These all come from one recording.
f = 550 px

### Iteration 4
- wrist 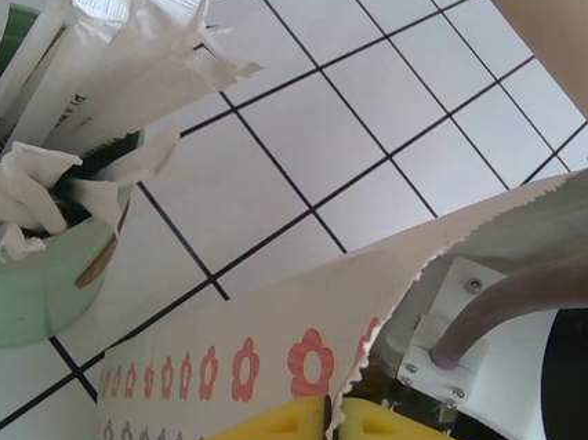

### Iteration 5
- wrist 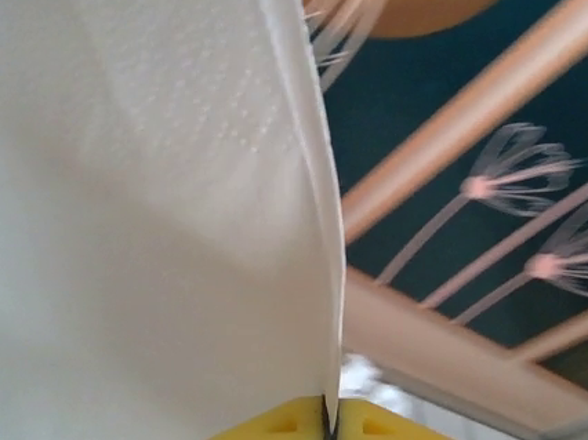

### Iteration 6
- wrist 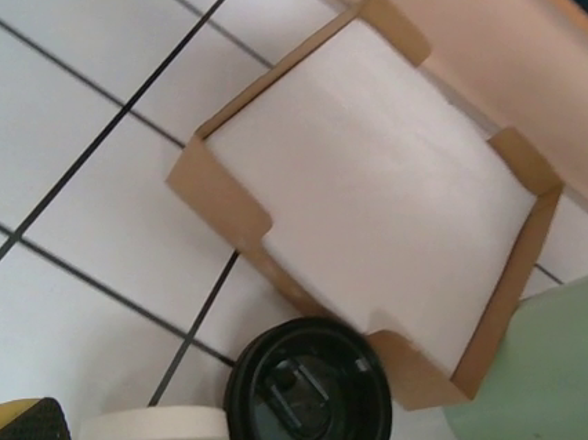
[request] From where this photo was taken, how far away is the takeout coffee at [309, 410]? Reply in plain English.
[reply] The takeout coffee at [309, 410] sits about 285 mm away.
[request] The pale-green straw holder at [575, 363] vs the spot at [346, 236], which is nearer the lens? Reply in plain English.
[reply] The pale-green straw holder at [575, 363] is closest.
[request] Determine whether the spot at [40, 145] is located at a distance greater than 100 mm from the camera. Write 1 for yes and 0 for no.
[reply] 1
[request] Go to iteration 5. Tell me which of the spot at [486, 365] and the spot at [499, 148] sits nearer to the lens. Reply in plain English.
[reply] The nearer one is the spot at [499, 148].
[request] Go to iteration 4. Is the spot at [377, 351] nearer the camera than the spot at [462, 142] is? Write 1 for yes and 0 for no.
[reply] 1
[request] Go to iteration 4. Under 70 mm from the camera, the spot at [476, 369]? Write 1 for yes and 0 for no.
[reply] 0
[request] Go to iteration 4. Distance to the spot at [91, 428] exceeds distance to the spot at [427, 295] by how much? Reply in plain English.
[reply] Approximately 132 mm.
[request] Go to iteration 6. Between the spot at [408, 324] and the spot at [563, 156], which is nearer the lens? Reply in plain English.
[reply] Pretty sure it's the spot at [408, 324].
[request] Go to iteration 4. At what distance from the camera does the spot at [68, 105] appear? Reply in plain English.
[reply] Roughly 195 mm from the viewpoint.
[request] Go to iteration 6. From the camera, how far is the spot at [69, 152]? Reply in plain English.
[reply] 302 mm.
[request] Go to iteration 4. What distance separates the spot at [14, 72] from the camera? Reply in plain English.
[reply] Close to 183 mm.
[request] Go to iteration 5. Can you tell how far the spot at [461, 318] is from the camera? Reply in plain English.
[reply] The depth is 650 mm.
